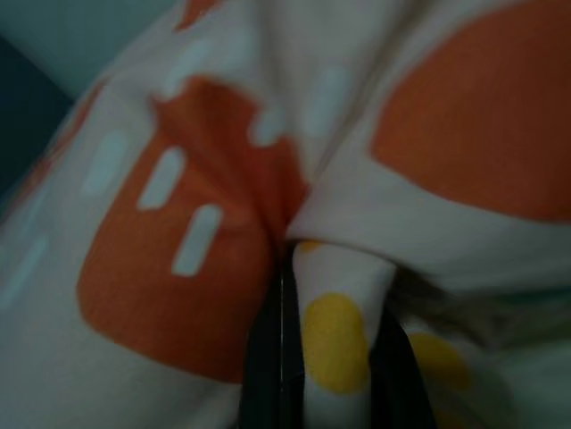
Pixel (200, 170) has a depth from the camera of 3.4 inches.
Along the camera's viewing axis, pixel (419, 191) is 2.6 inches out.
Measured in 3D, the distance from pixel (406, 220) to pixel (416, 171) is 0.4 inches.
